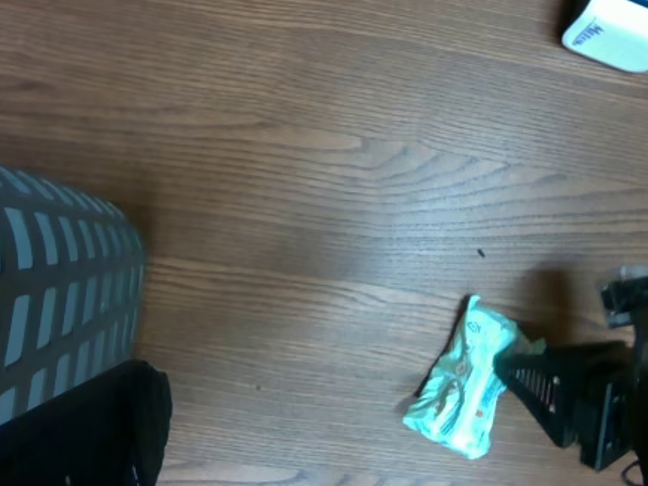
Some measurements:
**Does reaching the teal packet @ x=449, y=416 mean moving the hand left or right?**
right

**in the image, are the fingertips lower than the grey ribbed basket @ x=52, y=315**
yes

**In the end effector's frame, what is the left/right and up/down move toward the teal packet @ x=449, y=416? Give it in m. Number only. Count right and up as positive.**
(0.043, -0.239)

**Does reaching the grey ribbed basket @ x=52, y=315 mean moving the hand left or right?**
left

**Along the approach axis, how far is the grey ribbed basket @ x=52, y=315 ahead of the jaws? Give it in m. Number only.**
0.103

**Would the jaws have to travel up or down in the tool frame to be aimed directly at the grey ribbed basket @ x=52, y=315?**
down

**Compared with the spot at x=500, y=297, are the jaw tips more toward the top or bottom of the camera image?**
bottom

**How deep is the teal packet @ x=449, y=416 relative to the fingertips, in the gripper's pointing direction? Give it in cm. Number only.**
20.6

